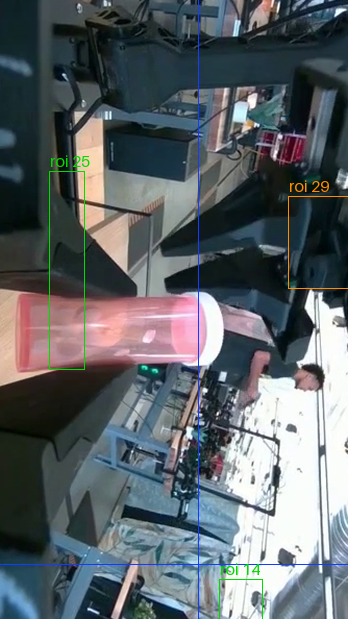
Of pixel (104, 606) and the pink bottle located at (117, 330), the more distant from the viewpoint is pixel (104, 606).
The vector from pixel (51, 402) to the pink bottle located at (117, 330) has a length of 1.2 in.
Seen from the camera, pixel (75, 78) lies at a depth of 15.4 in.
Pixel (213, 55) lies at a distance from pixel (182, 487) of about 136.8 in.
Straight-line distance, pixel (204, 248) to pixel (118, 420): 141.4 in.
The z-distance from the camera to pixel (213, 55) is 13.9 in.
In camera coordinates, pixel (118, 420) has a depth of 139.1 in.
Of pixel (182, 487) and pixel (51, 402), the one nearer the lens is pixel (51, 402).
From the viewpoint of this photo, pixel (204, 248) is 7.7 in away.
